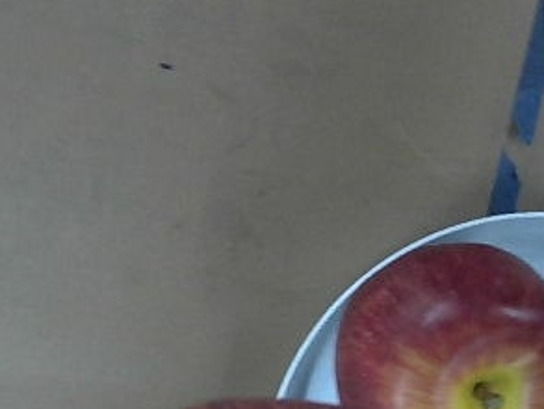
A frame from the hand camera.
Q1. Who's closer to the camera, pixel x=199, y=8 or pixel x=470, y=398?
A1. pixel x=470, y=398

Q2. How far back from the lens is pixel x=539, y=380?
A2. 24.2 centimetres

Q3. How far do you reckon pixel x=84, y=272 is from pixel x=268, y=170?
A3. 7.4 centimetres

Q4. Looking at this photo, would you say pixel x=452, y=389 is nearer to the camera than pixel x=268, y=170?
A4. yes

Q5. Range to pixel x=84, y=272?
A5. 30.2 centimetres

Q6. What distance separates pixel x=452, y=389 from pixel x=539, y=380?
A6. 2.5 centimetres

